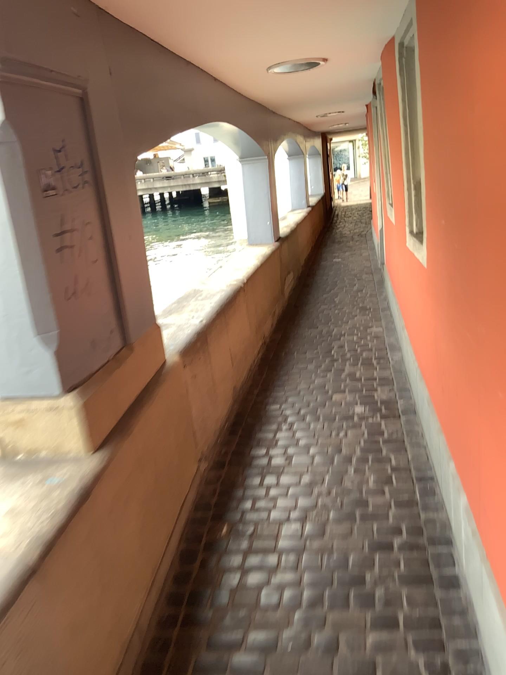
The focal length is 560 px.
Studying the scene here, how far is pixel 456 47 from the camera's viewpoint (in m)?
1.43

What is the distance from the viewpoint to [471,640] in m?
1.71

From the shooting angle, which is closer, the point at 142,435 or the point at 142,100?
the point at 142,435

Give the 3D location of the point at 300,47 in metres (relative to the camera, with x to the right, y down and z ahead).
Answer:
(0.27, -1.55, 3.07)

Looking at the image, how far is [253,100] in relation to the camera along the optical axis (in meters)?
4.64

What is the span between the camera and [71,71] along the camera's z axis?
1.77m

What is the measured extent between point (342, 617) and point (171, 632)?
0.58 metres

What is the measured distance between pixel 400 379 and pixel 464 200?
191cm

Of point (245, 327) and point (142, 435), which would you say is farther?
point (245, 327)

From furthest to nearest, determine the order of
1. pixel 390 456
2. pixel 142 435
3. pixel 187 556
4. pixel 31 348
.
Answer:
1. pixel 390 456
2. pixel 187 556
3. pixel 142 435
4. pixel 31 348

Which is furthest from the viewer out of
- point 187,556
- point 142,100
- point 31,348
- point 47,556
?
point 142,100

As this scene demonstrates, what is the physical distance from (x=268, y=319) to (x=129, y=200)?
104 inches

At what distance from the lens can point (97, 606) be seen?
158cm

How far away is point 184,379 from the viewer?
106 inches

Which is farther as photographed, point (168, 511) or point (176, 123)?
point (176, 123)

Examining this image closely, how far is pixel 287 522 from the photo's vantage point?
7.83ft

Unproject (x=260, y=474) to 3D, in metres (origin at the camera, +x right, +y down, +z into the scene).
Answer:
(0.04, 0.71, 2.78)

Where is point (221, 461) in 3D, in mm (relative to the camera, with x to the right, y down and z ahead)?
(-160, 689, 2949)

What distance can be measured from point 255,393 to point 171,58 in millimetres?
2071

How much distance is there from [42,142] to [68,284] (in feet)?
1.38

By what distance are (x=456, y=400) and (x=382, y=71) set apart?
2.37 m

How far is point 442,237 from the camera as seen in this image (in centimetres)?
178

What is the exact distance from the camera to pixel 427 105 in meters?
2.04
